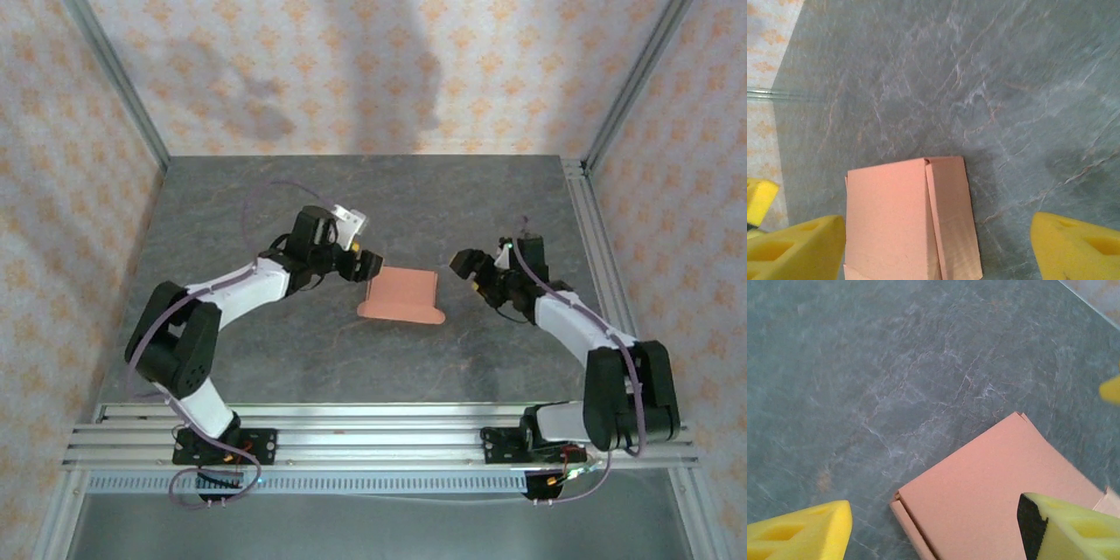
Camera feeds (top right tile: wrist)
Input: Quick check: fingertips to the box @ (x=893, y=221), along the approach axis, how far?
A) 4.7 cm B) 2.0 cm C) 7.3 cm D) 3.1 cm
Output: C
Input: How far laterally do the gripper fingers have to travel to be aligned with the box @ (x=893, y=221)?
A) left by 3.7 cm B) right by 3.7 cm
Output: A
